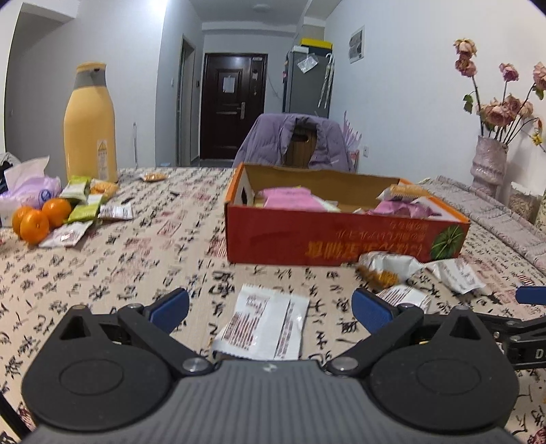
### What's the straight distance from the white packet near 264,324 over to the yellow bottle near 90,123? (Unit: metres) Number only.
0.55

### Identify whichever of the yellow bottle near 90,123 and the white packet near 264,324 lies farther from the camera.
yellow bottle

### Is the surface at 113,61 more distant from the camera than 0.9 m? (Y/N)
Y

